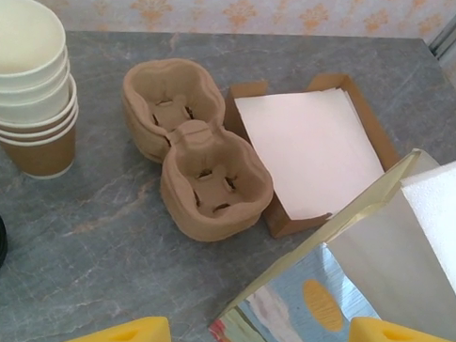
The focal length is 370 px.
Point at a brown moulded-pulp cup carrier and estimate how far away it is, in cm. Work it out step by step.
Location: (215, 181)
Edges: (153, 61), (238, 231)
Span in pixels = √((238 - 153)² + (231 - 61)²) = 190 px
Actual span ≈ 21.8 cm
Depth = focal length · actual span / span in pixels = 370 · 21.8 / 190 = 42.5 cm
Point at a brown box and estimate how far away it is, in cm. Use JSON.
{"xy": [280, 225], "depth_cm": 44.9}
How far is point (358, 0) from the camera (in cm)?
65.7
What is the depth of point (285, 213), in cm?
43.2
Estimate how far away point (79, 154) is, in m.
0.451
